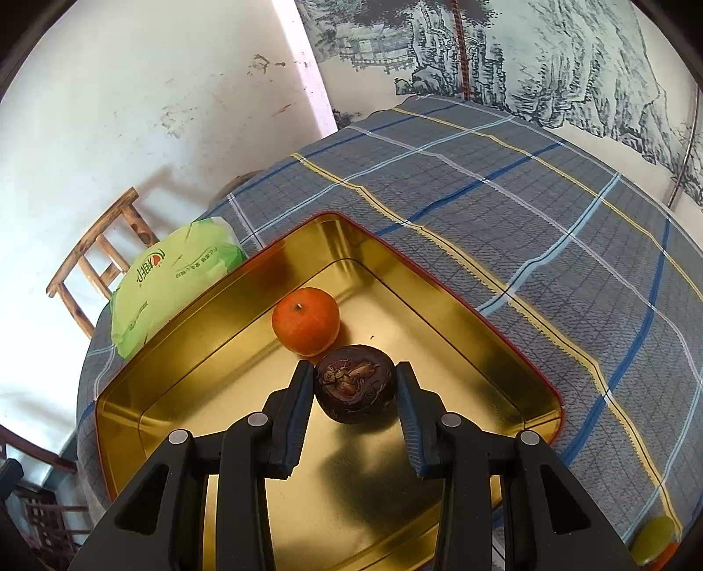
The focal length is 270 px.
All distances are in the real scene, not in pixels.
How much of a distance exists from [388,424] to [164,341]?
0.150 metres

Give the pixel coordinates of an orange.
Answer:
(306,321)

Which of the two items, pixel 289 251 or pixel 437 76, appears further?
pixel 437 76

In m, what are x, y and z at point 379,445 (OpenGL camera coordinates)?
(0.015, -0.081, -0.131)

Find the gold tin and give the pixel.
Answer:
(444, 286)

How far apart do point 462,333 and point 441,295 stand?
0.024 meters

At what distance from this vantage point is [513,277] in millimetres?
163

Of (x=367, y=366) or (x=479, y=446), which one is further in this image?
(x=367, y=366)

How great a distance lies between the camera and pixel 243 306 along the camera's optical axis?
173 mm

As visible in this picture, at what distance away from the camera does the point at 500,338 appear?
0.098m

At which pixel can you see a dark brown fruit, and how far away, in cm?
(354, 383), 12.2 cm

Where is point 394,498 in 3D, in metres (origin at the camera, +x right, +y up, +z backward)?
(0.022, -0.106, -0.112)

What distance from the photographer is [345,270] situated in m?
0.196

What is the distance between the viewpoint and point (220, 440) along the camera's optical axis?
2.73 inches

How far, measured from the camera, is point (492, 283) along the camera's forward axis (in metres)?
0.165

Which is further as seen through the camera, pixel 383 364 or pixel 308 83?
pixel 308 83

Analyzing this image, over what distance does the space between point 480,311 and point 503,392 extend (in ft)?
0.174

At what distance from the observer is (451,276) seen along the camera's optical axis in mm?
177

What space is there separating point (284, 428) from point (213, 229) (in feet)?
0.550

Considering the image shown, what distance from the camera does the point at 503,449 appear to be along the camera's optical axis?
0.064 meters
